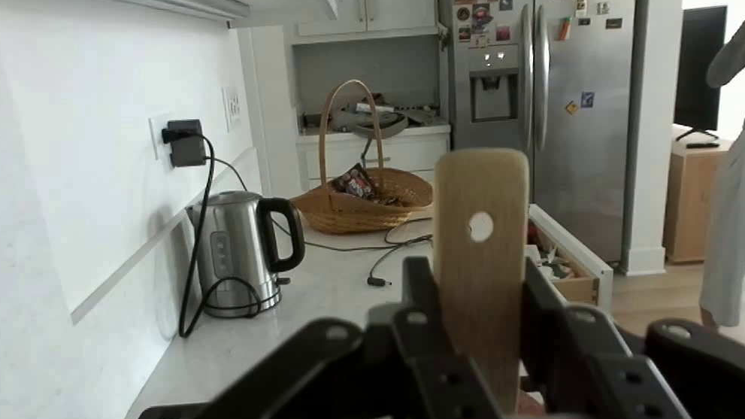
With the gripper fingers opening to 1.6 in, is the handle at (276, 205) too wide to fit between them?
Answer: yes
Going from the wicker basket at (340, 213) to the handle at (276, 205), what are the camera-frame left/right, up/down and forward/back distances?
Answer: left 3.5 in, up 0.1 in and back 12.9 in
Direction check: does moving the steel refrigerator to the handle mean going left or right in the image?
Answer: left
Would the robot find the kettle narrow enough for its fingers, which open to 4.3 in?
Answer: no
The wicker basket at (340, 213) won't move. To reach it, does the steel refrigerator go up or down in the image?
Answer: down
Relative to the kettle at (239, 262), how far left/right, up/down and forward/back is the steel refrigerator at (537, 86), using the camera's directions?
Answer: right 41.0 in, up 29.9 in and forward 71.6 in
